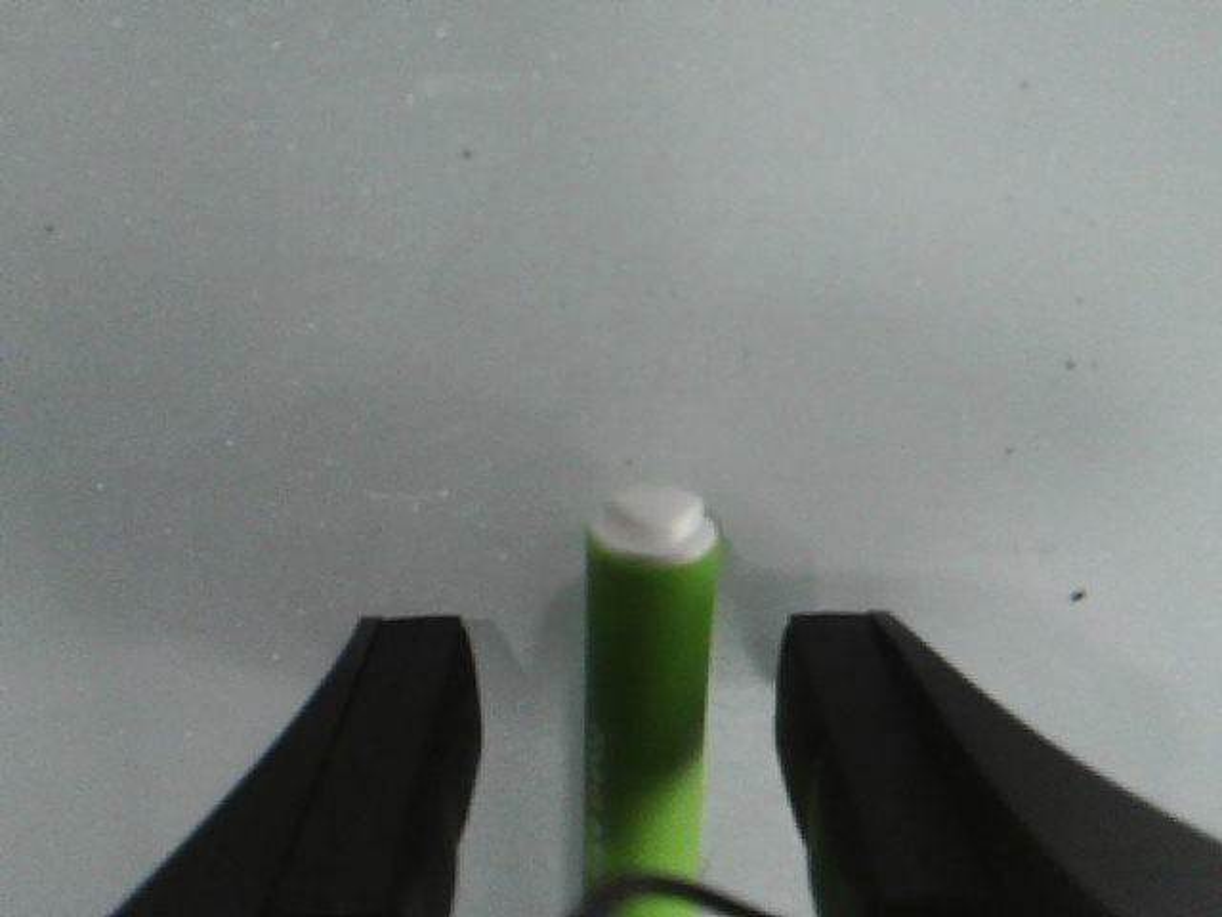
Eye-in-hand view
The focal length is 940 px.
- What would you say the width of the green marker is?
- I'd estimate 0.6 in.
- How far away does the green marker sit from the point where this was shot?
- That's 4.6 in.
